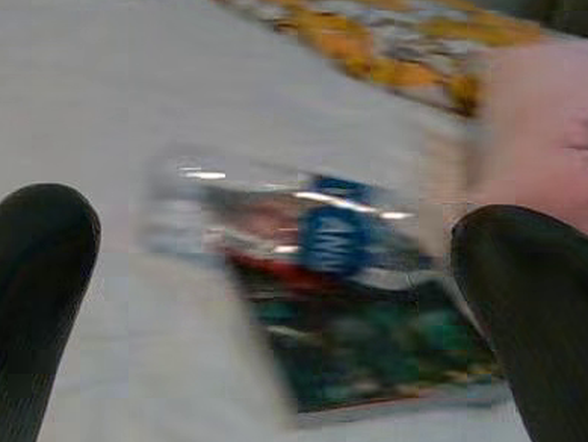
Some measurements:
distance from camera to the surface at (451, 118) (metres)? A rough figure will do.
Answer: That's 0.79 metres.
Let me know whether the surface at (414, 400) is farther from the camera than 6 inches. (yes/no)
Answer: yes
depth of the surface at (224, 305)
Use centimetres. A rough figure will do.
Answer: Somewhere near 38 centimetres.
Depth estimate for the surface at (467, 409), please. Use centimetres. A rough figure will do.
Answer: I'd estimate 35 centimetres.
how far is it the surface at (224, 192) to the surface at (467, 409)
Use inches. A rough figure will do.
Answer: I get 7 inches.
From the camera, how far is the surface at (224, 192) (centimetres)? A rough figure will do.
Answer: 40 centimetres.
